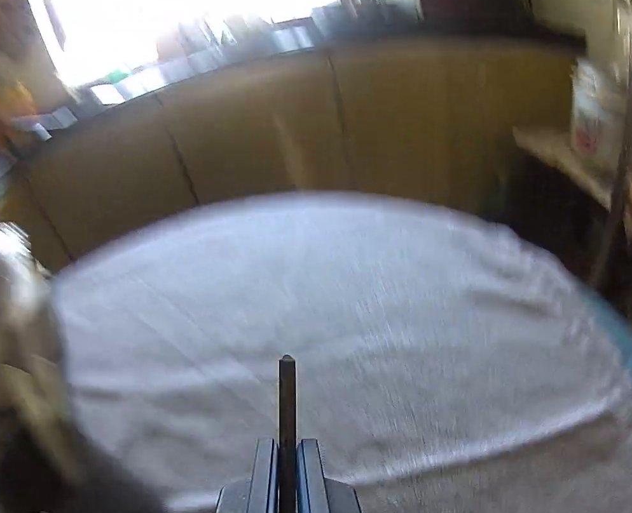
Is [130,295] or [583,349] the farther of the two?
[130,295]

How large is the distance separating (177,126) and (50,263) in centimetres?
50.3

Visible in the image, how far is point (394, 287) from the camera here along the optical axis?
35.9cm

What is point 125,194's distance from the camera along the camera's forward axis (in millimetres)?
961

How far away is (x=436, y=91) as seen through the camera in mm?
968

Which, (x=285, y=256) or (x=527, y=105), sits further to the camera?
(x=527, y=105)

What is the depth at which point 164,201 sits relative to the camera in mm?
1001

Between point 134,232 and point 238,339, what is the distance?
2.722ft

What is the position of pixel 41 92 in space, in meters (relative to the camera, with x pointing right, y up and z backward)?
(-1.030, 0.729, -1.169)

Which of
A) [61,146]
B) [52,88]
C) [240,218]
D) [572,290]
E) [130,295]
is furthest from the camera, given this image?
[52,88]

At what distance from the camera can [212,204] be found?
104.3 cm

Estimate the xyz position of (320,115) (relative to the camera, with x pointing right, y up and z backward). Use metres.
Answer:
(0.018, 0.369, -0.966)

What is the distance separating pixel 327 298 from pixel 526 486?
0.235 m

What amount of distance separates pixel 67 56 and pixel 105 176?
2.606ft

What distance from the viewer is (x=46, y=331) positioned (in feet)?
1.053

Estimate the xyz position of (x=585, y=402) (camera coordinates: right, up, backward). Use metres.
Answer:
(0.207, -0.094, -0.228)

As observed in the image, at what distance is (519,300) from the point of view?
321mm

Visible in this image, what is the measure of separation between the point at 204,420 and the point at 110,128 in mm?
863

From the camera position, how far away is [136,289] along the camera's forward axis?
0.433m

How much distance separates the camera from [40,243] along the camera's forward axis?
2.852 feet

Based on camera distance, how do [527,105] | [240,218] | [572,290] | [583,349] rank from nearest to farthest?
[583,349]
[572,290]
[240,218]
[527,105]

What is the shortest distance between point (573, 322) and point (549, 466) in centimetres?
14.2

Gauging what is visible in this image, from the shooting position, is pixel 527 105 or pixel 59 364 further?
pixel 527 105
